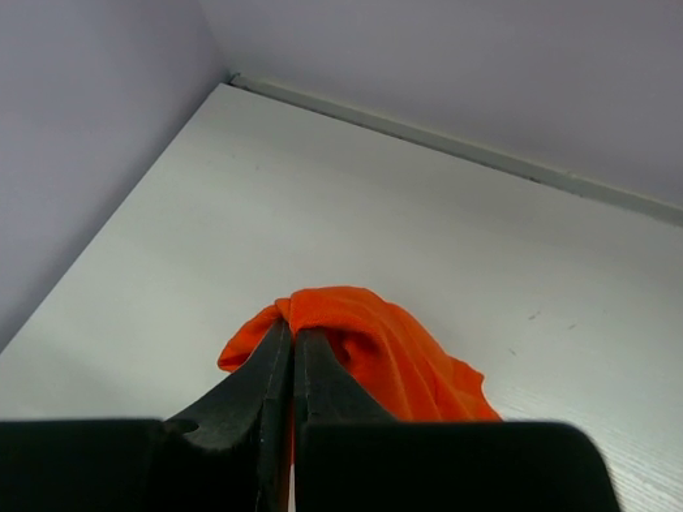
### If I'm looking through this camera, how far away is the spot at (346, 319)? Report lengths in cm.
14.7 centimeters or so.

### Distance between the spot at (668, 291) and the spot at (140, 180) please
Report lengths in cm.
Looks like 79.4 centimeters.

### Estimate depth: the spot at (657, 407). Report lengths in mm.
571 millimeters or so.

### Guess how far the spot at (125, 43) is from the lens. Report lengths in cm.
Looks like 73.7 centimeters.

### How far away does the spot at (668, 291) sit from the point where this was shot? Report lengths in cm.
About 63.2 centimeters from the camera.

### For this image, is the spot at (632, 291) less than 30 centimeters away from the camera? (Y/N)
N.

